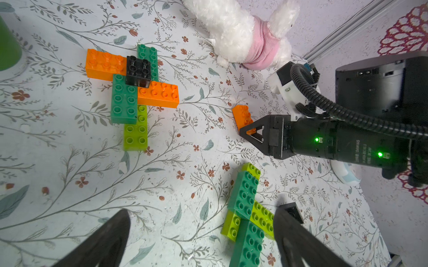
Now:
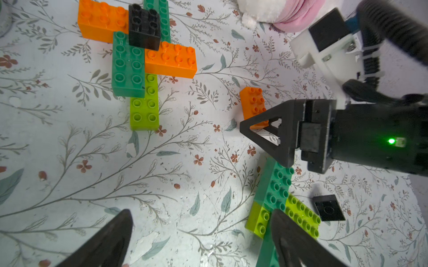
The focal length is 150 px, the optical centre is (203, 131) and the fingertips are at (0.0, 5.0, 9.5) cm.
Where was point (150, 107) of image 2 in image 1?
[140, 132]
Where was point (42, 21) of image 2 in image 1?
[52, 63]
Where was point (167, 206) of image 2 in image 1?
[153, 215]
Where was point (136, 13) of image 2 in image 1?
[132, 63]
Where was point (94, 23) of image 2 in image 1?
[98, 68]
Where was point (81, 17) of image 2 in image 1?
[88, 63]
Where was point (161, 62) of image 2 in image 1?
[150, 96]
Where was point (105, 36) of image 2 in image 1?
[106, 76]
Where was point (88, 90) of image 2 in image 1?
[88, 118]
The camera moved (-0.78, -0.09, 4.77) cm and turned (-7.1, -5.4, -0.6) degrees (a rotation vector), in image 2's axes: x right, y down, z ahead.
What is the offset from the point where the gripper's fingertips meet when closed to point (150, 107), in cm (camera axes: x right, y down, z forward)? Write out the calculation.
Match in image 1: (140, 132)
Lens distortion: small
Without the rotation = (140, 132) rotated by (7.1, 5.4, 0.6) degrees = (156, 113)
Disparity in x = 156 − 150 = 6 px, too small to triangulate
Depth by eye ≈ 17.7 cm
Right of the camera = (x − centre x) × depth / focal length = (150 − 203) × 17.7 / 150 = -6.3 cm
Down from the camera = (y − centre y) × depth / focal length = (107 − 131) × 17.7 / 150 = -2.8 cm
From the fingertips = (right, down, depth) − fingertips = (-6.3, -2.8, 17.7) − (0.0, 5.0, 9.5) = (-6.3, -7.8, 8.2) cm
Is that point where the fingertips would close? no
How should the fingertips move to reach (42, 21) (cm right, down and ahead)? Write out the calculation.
Match in image 1: (52, 63)
Lens distortion: small
Without the rotation = (52, 63) rotated by (7.1, 5.4, 0.6) degrees = (71, 45)
Disparity in x = 71 − 42 = 29 px
Pixels from centre = 71 − 203 = -132 px
Depth = (focal length × move right − pixels from centre × move ahead) / disparity = (150 × (-0.78) − (-132) × 4.77) / 29 = (-117 − (-629.64)) / 29 = 512.64 / 29 = 17.7 cm
Right of the camera ≈ -19.1 cm
Down from the camera ≈ -12.4 cm
From the fingertips = (right, down, depth) − fingertips = (-19.1, -12.4, 17.7) − (0.0, 5.0, 9.5) = (-19.1, -17.4, 8.2) cm
Is that point where the fingertips would close? no
